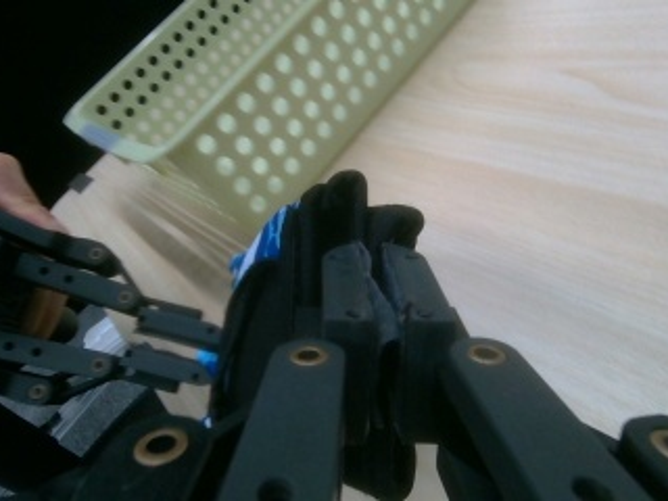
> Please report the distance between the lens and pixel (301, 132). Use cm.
About 25.9 cm from the camera.
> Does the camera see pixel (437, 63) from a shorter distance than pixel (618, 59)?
no
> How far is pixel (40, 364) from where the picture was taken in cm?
Maybe 16.7 cm.
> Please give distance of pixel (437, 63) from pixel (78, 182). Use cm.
About 40.5 cm.
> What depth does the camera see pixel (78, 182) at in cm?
Close to 49.5 cm.
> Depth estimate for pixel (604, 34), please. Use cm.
23.9 cm from the camera.
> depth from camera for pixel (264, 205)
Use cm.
It's roughly 26.0 cm from the lens.
